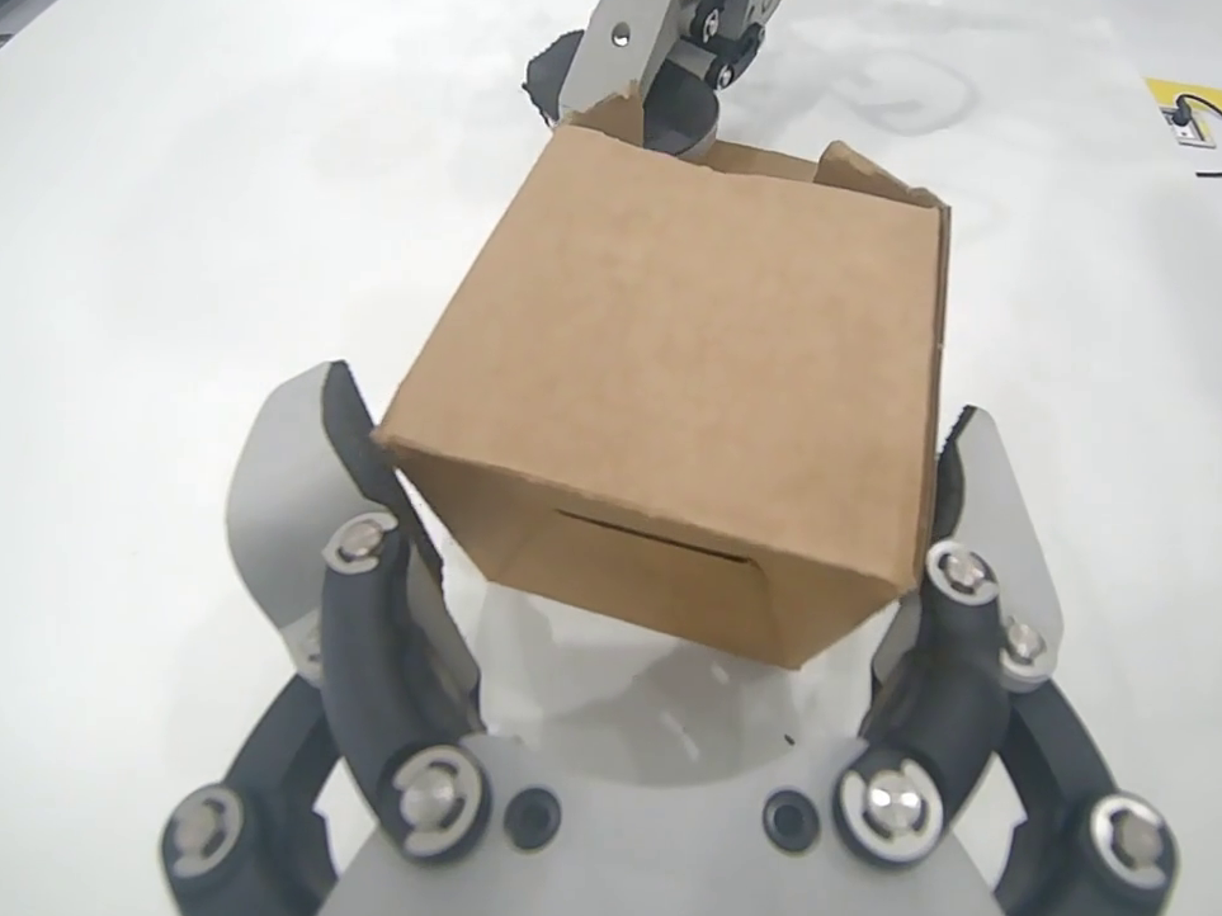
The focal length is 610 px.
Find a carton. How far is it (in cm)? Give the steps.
Position in the image: (706, 374)
Edge pixels: (445, 309), (932, 458)
Size in pixels = sqrt((932 - 445)^2 + (458 - 309)^2) = 509 px
Real size ≈ 8.0 cm
Distance = focal length * real size / size in pixels = 610 * 8.0 / 509 = 9.6 cm
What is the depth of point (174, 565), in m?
0.15
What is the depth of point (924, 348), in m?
0.10
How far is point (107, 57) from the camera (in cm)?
27.9
